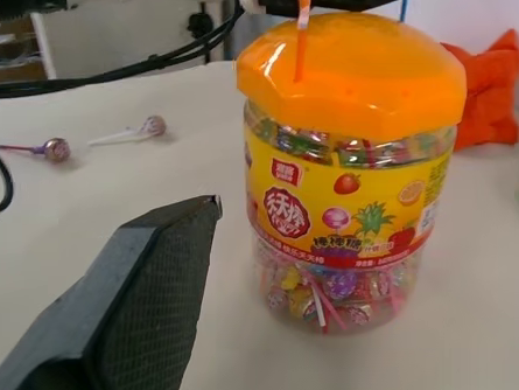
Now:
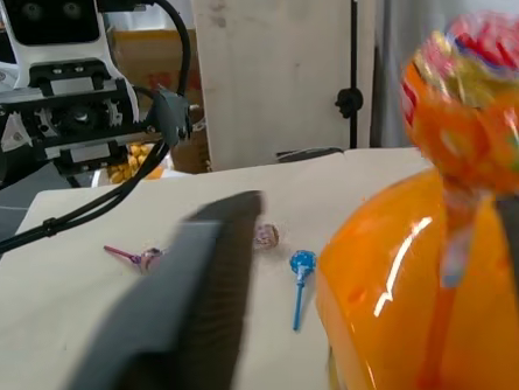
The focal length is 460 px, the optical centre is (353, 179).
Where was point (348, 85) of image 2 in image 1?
[198, 11]
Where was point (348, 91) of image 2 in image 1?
[199, 16]
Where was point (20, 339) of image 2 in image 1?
out of view
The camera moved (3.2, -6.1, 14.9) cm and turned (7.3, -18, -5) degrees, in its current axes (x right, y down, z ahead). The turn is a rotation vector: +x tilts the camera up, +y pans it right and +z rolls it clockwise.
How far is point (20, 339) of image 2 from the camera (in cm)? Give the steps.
In image 1: out of view, so can't triangulate
Estimated depth: about 36.0 cm
